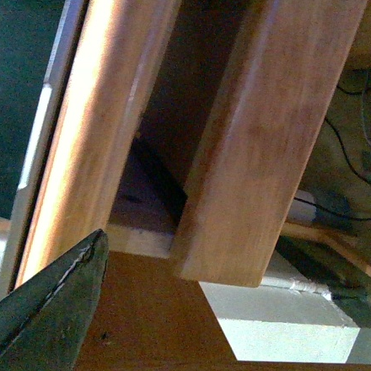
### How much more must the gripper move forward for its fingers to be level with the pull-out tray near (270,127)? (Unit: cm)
Looks like 5.3 centimeters.

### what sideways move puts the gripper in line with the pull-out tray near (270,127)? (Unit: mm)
Looks like 16 millimeters to the right.

